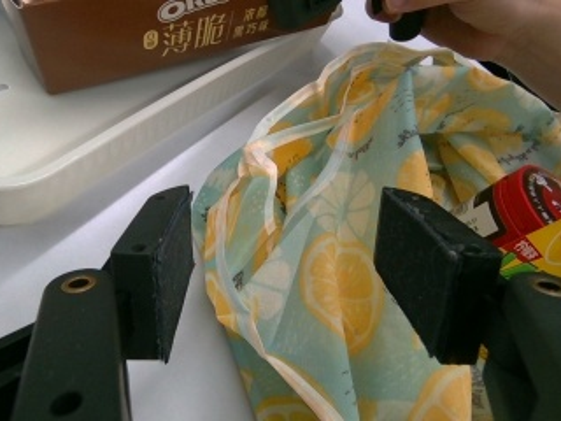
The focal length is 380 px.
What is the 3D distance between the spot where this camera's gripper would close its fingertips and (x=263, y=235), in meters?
0.06

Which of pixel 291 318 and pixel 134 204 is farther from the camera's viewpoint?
pixel 134 204

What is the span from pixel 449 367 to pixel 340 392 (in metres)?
0.04

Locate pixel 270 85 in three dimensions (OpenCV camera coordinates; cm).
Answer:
(-0.8, -9.3, 28.3)

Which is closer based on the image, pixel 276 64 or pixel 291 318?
pixel 291 318

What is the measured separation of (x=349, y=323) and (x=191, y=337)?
6.7 cm

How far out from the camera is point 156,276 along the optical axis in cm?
6.9

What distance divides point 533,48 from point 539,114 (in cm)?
5.3

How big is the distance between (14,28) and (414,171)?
19.4cm

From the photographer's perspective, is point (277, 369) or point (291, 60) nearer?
point (277, 369)

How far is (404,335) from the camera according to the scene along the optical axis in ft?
0.45

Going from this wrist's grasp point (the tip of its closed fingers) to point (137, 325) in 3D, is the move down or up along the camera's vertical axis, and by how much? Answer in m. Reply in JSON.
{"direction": "down", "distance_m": 0.020}

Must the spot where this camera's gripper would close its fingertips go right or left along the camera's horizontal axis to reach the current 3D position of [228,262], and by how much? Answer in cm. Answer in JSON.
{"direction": "left", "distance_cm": 2.1}

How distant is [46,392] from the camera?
45 millimetres

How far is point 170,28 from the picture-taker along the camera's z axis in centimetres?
20.0

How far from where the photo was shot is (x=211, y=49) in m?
0.23

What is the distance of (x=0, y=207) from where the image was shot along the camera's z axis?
131 mm

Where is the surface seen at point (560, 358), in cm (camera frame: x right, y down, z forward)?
(3.9, 2.1, 5.6)

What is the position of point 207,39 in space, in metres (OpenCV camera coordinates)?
(-0.044, -0.103, 0.225)

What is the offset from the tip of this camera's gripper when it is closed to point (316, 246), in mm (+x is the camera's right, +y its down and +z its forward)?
(15, 13, 48)

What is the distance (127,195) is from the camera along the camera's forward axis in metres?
0.18

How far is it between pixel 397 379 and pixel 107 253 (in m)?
0.13

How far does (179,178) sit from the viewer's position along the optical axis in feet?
0.67

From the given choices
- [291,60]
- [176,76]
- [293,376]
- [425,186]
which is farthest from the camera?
[291,60]

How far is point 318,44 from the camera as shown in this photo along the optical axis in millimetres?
347

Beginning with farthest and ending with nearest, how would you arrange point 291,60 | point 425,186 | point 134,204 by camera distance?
point 291,60, point 134,204, point 425,186

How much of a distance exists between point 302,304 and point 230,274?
3.2 cm
